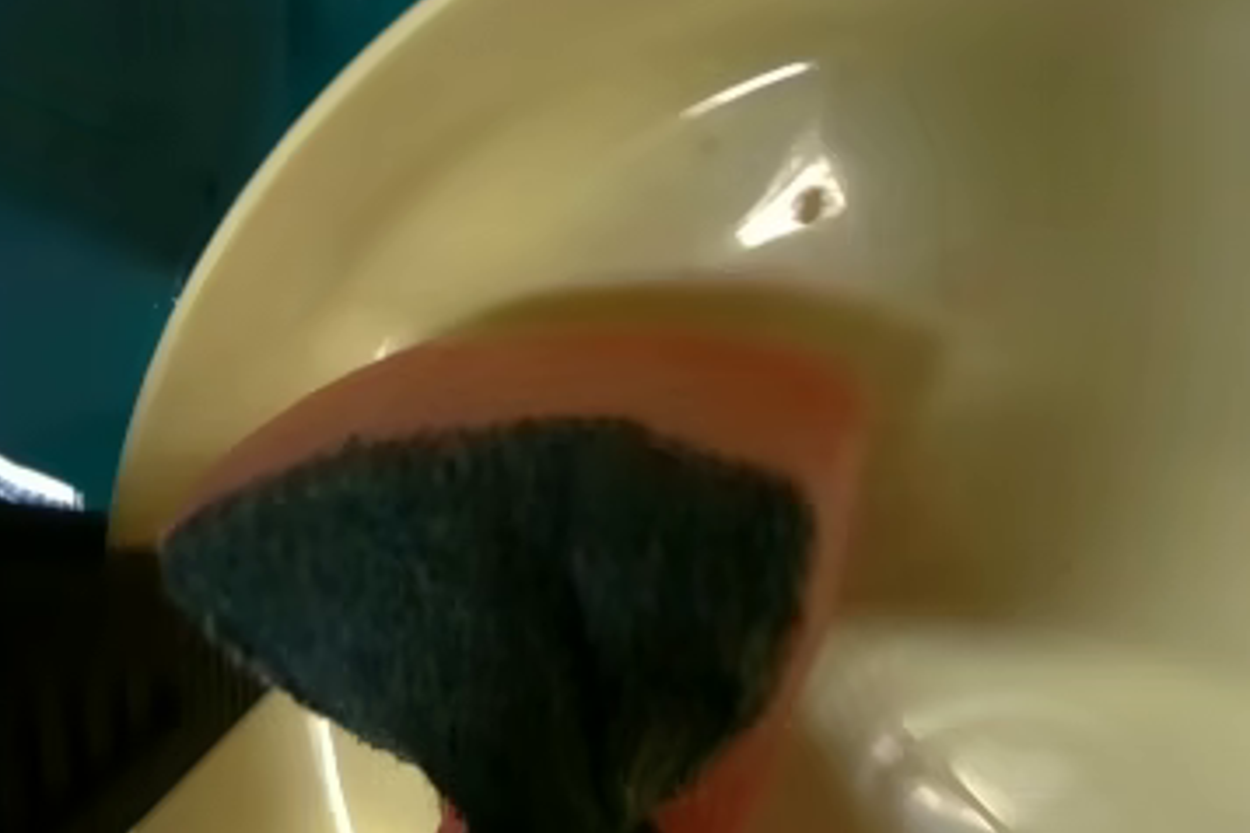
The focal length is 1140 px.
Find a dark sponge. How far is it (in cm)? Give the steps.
Pixel: (509, 589)
Edge pixels: (362, 441), (721, 749)
Size in pixels = sqrt((721 - 362)**2 + (749 - 441)**2) = 473 px
Real size ~ 3.6 cm
Distance = focal length * real size / size in pixels = 1140 * 3.6 / 473 = 8.7 cm
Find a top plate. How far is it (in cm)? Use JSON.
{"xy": [1171, 127], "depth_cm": 10.0}
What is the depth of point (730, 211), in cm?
11.4
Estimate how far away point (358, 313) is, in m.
0.12
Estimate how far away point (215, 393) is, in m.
0.11
